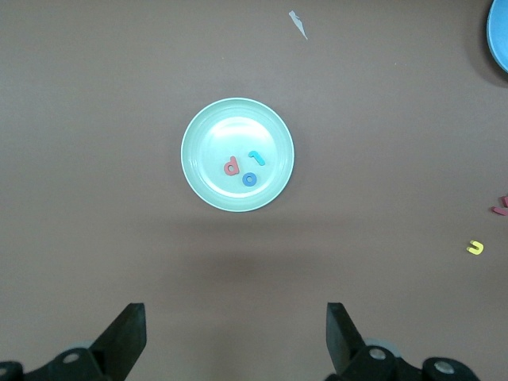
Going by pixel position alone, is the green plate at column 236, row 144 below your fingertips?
no
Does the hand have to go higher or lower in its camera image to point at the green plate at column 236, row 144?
up
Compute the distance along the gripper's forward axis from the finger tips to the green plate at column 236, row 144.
15.7 inches
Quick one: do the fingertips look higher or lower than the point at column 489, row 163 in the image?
lower
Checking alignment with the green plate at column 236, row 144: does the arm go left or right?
left
